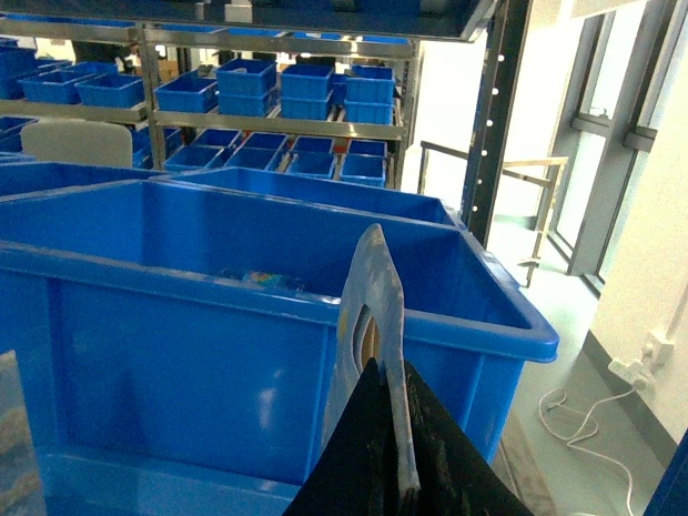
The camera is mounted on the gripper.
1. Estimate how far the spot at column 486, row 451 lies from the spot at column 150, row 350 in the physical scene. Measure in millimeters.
about 238 mm
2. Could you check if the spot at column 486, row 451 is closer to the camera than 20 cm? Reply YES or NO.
NO
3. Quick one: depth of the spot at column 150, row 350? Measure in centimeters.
about 29.8 cm
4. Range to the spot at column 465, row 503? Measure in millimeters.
about 60 mm
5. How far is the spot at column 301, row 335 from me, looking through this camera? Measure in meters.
about 0.279 m
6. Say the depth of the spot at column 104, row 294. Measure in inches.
about 11.4 in
